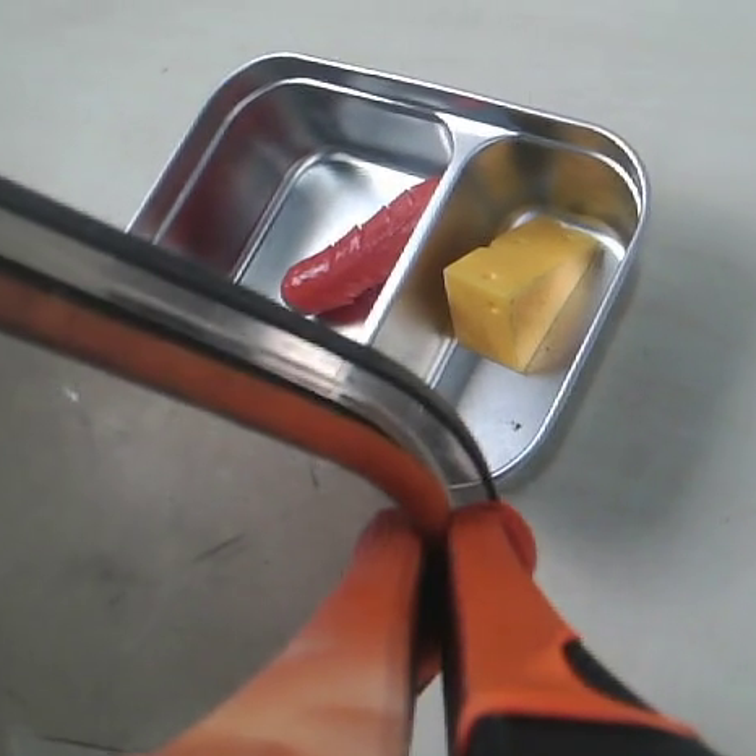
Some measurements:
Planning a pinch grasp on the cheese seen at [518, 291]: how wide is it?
4.6 cm
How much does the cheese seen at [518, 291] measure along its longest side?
6.9 cm
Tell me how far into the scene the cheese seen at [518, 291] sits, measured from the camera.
30.8 cm
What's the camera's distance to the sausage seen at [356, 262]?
35.7 cm
